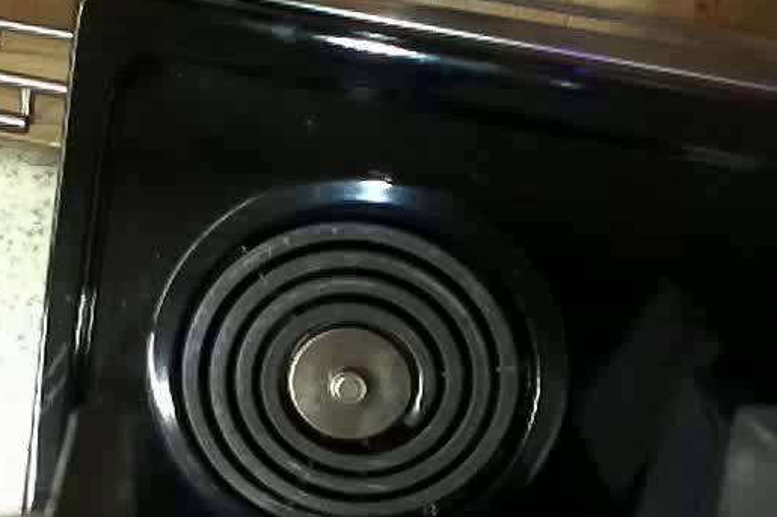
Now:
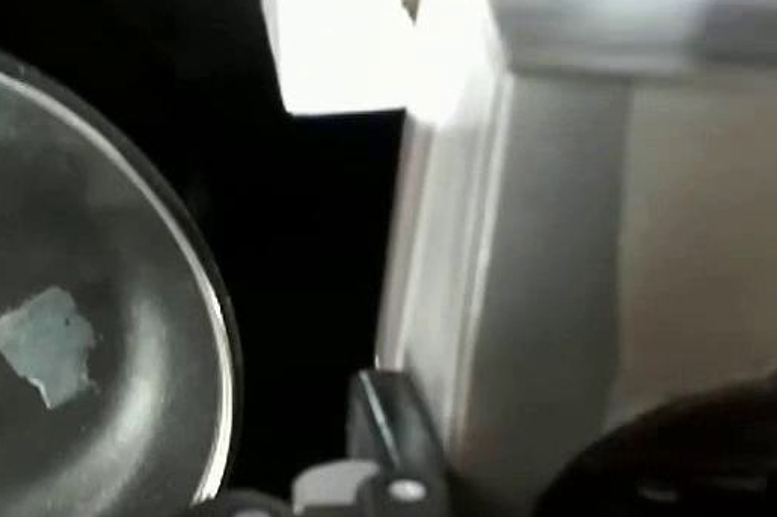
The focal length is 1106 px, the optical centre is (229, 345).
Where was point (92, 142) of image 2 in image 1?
out of view
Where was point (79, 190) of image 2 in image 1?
out of view
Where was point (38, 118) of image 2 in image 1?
out of view
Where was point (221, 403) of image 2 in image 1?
out of view
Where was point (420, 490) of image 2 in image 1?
on the gripper
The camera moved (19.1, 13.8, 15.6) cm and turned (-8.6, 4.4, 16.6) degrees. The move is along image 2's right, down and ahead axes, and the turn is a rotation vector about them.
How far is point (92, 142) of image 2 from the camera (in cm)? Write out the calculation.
In image 1: out of view, so can't triangulate
Depth ≈ 34.3 cm
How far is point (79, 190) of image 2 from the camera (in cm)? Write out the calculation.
In image 1: out of view, so can't triangulate
Depth ≈ 39.2 cm
